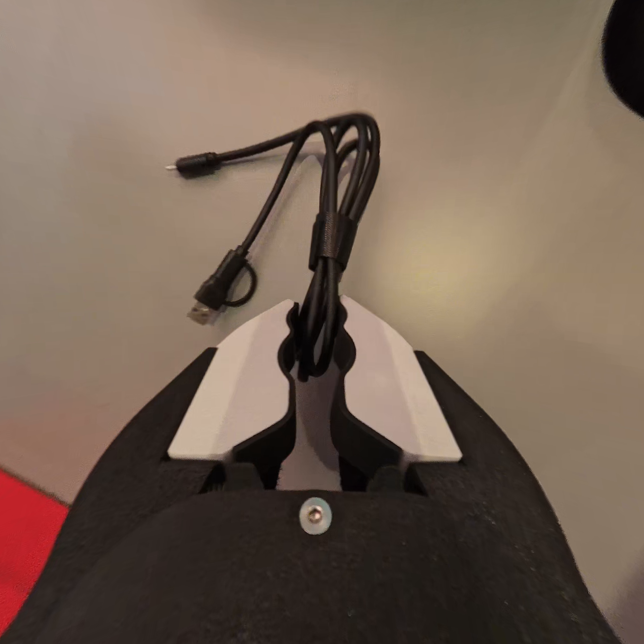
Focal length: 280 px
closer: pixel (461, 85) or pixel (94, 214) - Pixel (461, 85).
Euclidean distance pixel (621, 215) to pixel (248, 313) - 0.20 m.
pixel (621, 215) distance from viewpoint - 0.14 m.
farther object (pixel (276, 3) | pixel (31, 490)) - Pixel (31, 490).
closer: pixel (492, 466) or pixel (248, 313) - Pixel (492, 466).
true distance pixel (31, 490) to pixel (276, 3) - 0.37 m.
